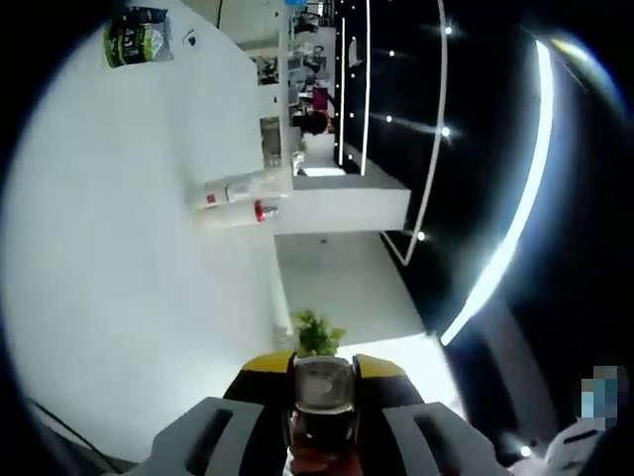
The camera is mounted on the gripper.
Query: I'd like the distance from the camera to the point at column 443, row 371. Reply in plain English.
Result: The point at column 443, row 371 lies at roughly 7.1 ft from the camera.
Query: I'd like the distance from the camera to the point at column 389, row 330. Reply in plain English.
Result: The point at column 389, row 330 lies at roughly 8.6 ft from the camera.
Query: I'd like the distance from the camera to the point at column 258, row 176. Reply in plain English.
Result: The point at column 258, row 176 lies at roughly 1.0 ft from the camera.
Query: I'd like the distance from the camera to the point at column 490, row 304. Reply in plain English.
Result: The point at column 490, row 304 lies at roughly 5.9 ft from the camera.
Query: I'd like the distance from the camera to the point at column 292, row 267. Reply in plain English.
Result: The point at column 292, row 267 lies at roughly 10.8 ft from the camera.
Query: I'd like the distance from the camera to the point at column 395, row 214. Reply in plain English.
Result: The point at column 395, row 214 lies at roughly 9.8 ft from the camera.
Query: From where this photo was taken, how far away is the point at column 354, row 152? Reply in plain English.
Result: Seen from the camera, the point at column 354, row 152 lies at a depth of 16.9 ft.
